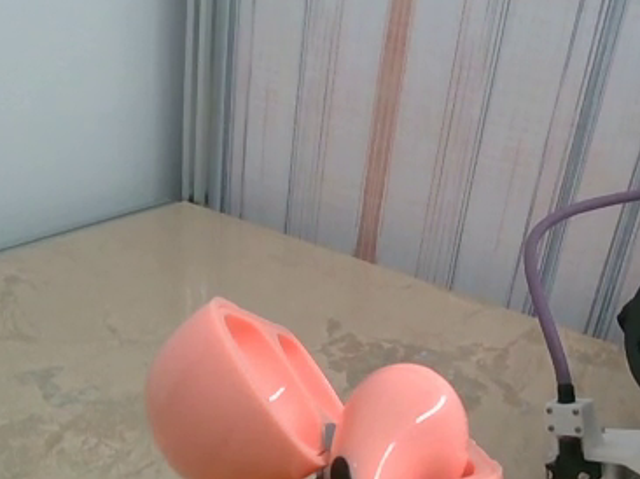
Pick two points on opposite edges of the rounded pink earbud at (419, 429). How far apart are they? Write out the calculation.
True size: about 1.4 cm
Endpoints: (336, 429), (467, 429)
Size in pixels = 467 - 336 = 131 px
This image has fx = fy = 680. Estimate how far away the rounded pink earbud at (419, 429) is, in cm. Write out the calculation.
Distance from the camera = focal length * true size / size in pixels = 680 * 1.4 / 131 = 7.3 cm
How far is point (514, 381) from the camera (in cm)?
59.6
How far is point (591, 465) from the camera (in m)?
0.330
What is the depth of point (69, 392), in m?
0.479
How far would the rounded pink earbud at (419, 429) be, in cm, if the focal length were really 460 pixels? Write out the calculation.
Distance from the camera = focal length * true size / size in pixels = 460 * 1.4 / 131 = 4.9 cm
